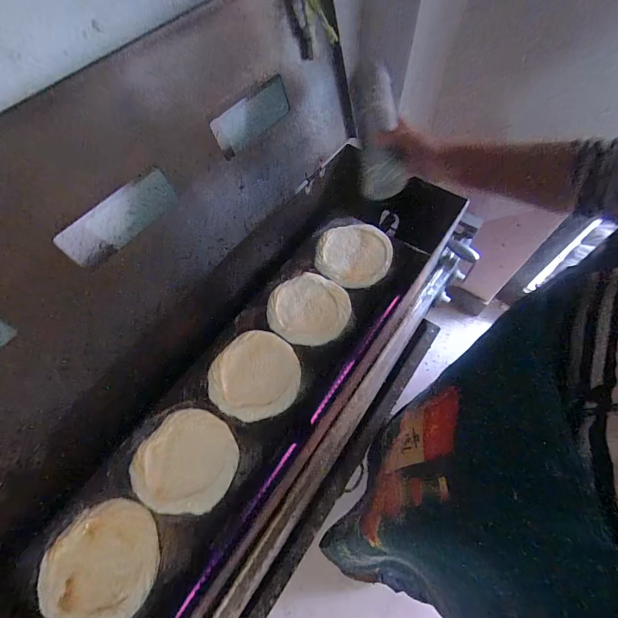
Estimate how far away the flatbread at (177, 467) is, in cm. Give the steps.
Endpoints: (130, 462), (239, 462)
Actual size ~ 15.5 cm
Apparent size = 239 - 130 = 109 px
Focal length ~ 340 px
Distance from the camera = focal length * actual size / apparent size = 340 * 15.5 / 109 = 48.3 cm
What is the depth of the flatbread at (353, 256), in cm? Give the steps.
Endpoints: (314, 256), (393, 256)
Actual size ~ 15.2 cm
Apparent size = 393 - 314 = 79 px
Distance from the camera = focal length * actual size / apparent size = 340 * 15.2 / 79 = 65.4 cm
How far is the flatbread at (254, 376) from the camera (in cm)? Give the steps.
Endpoints: (207, 376), (301, 376)
Actual size ~ 15.2 cm
Apparent size = 301 - 207 = 94 px
Distance from the camera = focal length * actual size / apparent size = 340 * 15.2 / 94 = 55.0 cm
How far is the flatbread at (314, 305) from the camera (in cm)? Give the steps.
Endpoints: (266, 309), (351, 309)
Actual size ~ 15.2 cm
Apparent size = 351 - 266 = 85 px
Distance from the camera = focal length * actual size / apparent size = 340 * 15.2 / 85 = 60.8 cm
